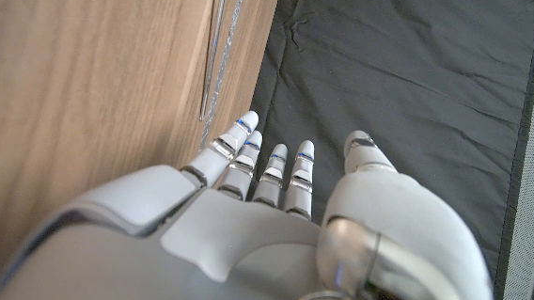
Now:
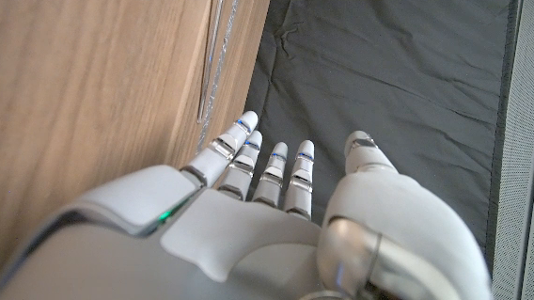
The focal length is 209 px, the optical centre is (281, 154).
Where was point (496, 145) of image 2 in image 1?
[518, 146]
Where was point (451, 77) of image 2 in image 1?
[472, 72]
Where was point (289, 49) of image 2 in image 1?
[299, 41]
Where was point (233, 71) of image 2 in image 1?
[239, 64]
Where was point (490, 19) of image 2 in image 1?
[520, 8]
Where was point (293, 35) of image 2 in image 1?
[304, 26]
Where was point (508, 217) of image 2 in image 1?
[526, 221]
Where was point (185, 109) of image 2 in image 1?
[186, 107]
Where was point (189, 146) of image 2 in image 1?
[191, 144]
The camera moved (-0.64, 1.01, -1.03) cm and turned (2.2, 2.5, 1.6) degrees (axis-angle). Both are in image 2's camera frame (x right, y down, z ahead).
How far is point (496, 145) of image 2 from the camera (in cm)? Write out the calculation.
Match in image 1: (518, 146)
Lens distortion: small
Without the rotation = (518, 146) rotated by (-2.2, -2.5, -1.6) degrees = (498, 148)
Parallax in y = 148 - 145 = 3 px, too small to triangulate
Depth: about 66.8 cm
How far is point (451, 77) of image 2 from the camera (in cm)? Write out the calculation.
Match in image 1: (472, 72)
Lens distortion: small, but non-square pixels can throw off triangulation
Depth: about 66.8 cm
